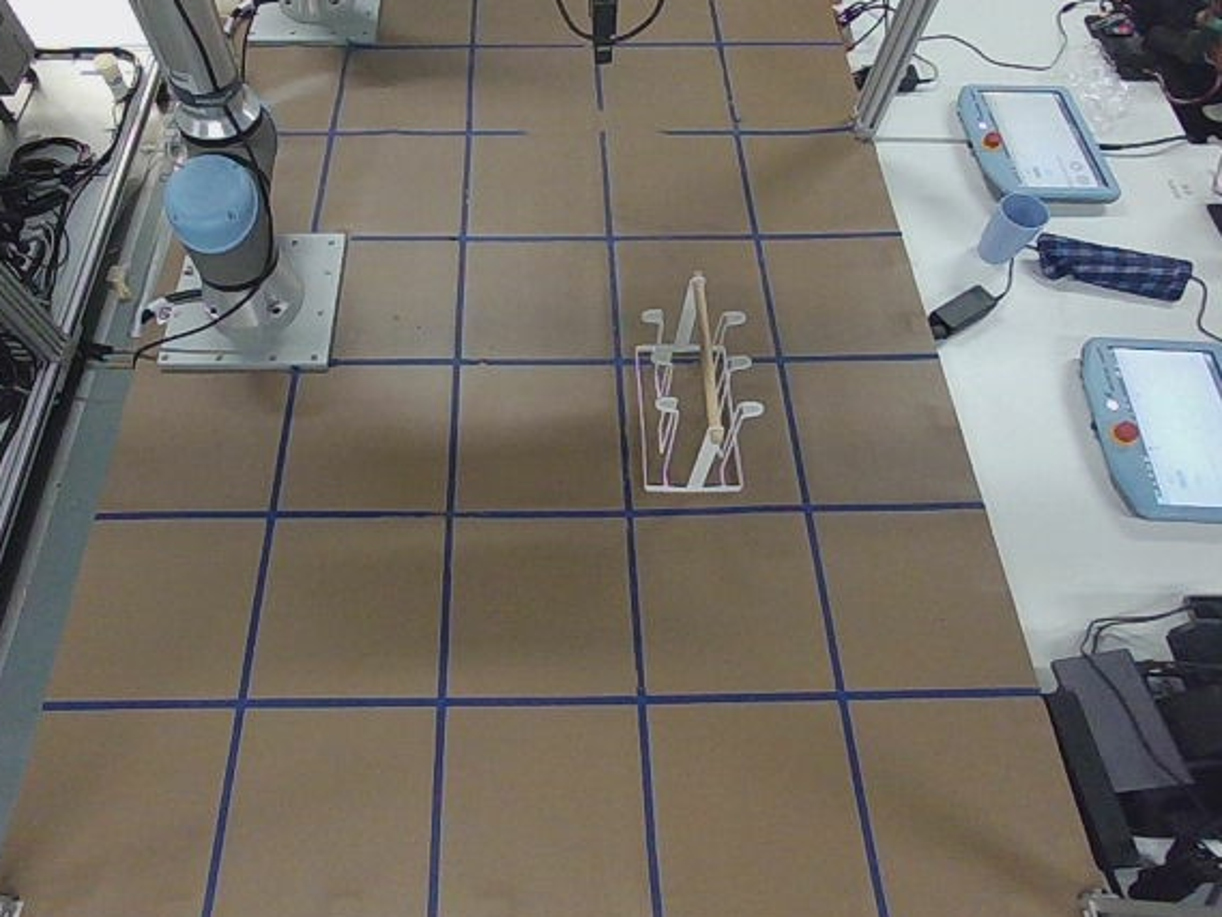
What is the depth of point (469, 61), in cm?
151.7
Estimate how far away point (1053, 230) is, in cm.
138.8
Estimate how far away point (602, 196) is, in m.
1.345
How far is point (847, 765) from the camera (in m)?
0.907
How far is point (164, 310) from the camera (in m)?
1.218
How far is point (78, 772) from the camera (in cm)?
91.0
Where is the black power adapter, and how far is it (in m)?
(946, 321), 1.276 m
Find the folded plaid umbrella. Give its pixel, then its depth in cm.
(1066, 258), 132.6 cm
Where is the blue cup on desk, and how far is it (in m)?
(1019, 217), 1.309 m
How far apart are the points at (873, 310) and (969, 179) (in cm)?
45.6
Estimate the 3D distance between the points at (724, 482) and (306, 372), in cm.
62.4
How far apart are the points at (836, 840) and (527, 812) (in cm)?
34.0
